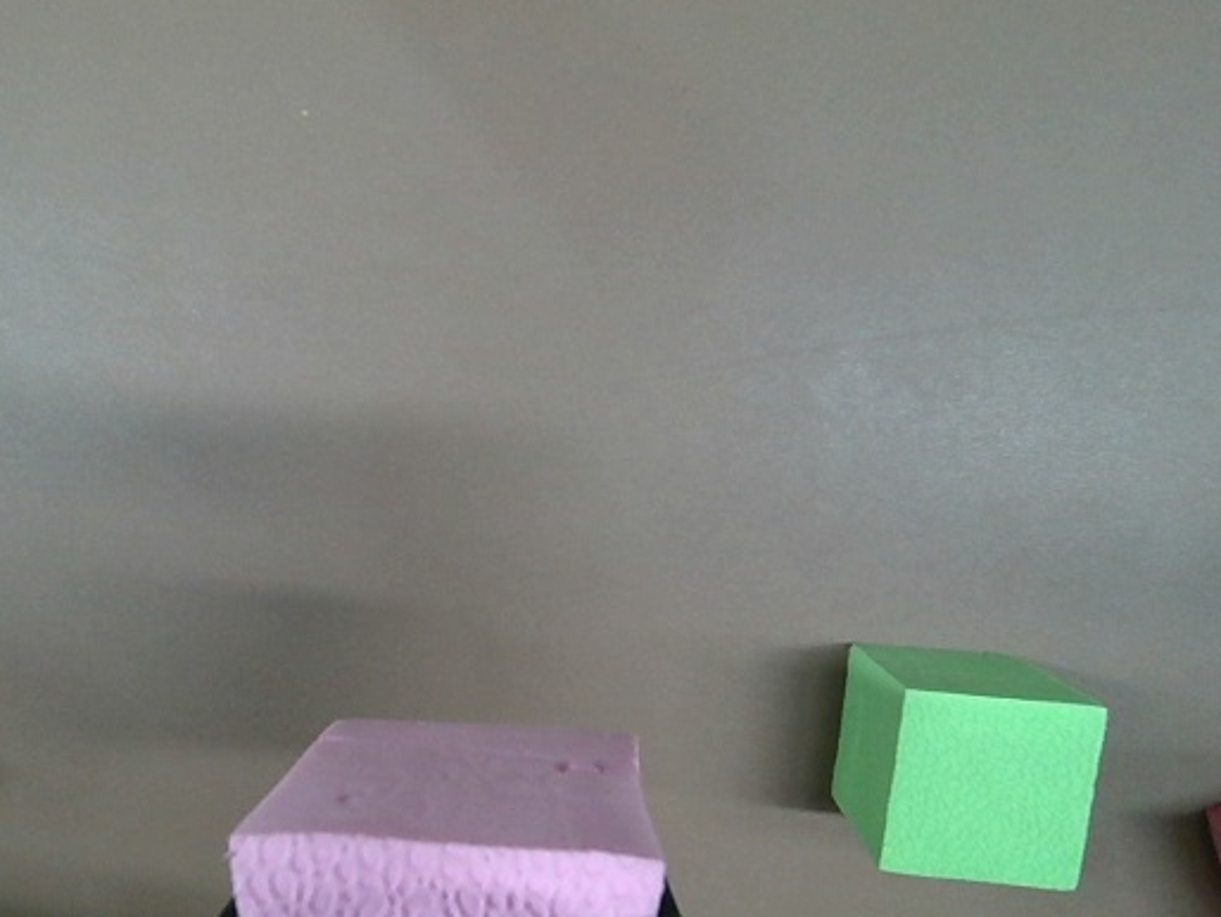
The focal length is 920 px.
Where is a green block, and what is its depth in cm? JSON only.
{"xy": [970, 763], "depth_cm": 28.3}
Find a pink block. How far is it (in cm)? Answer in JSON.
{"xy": [445, 894], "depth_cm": 12.3}
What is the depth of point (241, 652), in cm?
36.2
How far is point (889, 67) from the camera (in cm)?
31.3
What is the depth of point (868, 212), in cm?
31.9
